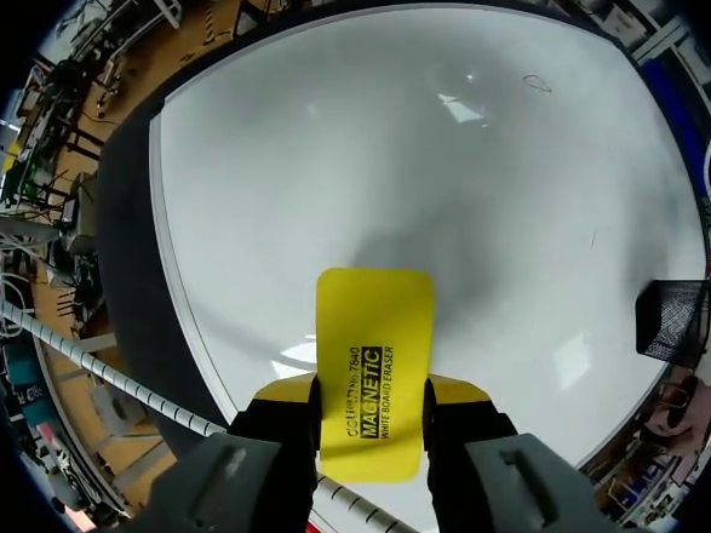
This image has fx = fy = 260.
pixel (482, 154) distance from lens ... 16 centimeters
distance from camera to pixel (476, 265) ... 16 centimeters
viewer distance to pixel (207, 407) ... 16 centimeters
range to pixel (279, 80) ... 17 centimeters
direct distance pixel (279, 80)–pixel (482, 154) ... 18 centimeters
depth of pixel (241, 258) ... 17 centimeters
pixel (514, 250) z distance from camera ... 16 centimeters
